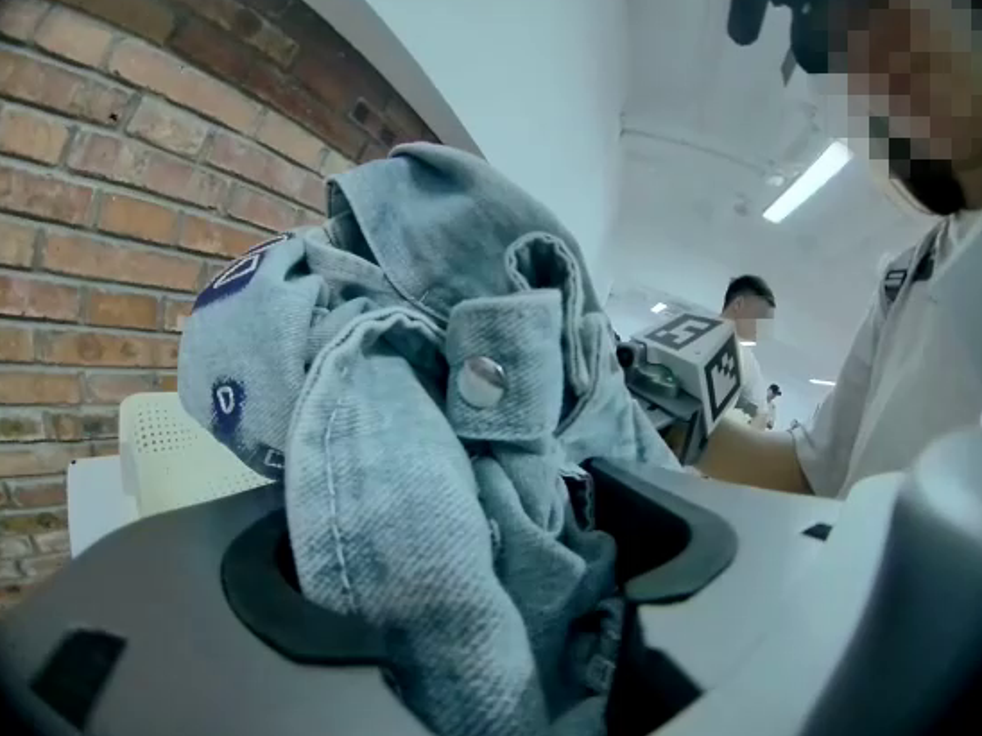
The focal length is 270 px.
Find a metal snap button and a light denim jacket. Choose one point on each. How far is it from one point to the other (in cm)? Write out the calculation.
Metal snap button: at (484, 376), depth ≈ 8.0 cm
Light denim jacket: at (404, 423), depth ≈ 7.1 cm
Gap in the image plane ≈ 2.5 cm
Depth gap = 8.0 - 7.1 = 0.9 cm
Straight-line distance = sqrt(gap in the image plane^2 + depth gap^2) = sqrt(2.5^2 + 0.9^2) = 2.7 cm
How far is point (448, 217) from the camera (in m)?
0.099
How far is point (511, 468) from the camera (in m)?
0.077
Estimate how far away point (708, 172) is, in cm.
181.8
